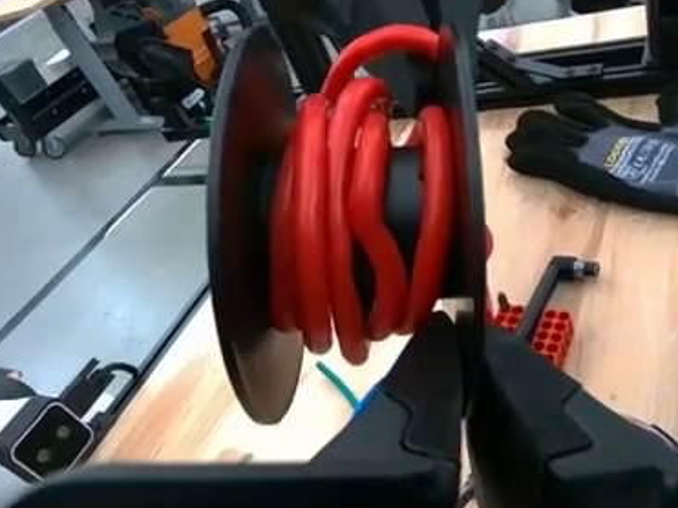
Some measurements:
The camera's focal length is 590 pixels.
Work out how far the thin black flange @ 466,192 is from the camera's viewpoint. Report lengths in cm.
9.1
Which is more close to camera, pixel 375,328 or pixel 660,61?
pixel 375,328
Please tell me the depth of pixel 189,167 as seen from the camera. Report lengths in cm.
271.0
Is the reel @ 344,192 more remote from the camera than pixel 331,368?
no
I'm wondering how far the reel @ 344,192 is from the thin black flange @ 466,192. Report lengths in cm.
2.2
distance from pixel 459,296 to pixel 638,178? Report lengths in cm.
36.8
